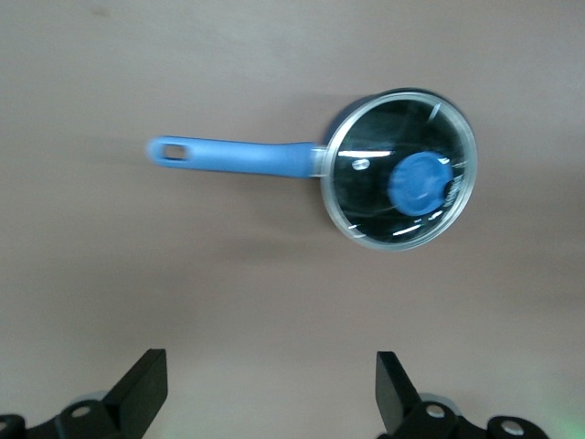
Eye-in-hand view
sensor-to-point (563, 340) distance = 59.7 centimetres
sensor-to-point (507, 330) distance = 57.6 centimetres
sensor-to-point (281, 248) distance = 48.5 centimetres
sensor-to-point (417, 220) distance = 40.3 centimetres
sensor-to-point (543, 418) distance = 64.9 centimetres
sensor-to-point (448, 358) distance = 58.0 centimetres
